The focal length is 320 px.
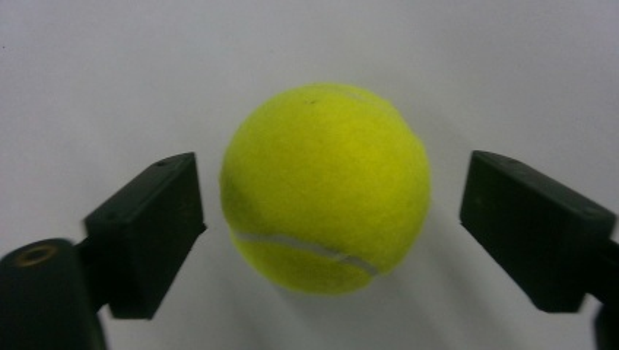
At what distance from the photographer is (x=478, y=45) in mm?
136

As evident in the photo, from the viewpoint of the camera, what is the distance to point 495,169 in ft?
0.276

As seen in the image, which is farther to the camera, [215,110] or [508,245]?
[215,110]

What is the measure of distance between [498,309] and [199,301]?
0.125 m

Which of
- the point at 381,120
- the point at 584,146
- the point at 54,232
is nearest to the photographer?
the point at 381,120

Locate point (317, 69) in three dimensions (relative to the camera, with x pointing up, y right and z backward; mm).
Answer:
(48, 4, -143)

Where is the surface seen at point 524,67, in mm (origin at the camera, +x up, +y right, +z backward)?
(46, 92, -133)

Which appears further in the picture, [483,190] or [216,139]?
[216,139]

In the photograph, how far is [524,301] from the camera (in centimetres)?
12.5

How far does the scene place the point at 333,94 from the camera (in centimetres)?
8.4

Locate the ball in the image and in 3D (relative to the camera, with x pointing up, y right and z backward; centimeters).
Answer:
(326, 188), at (-0.3, 0.4, -7.5)

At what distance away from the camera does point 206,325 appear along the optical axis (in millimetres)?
138

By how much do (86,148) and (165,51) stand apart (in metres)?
0.060

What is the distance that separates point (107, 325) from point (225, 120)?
0.107 metres

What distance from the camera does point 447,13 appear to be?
13.9cm

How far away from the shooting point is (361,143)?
77 mm

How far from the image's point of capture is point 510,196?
0.261 feet

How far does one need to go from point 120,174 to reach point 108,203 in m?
0.091
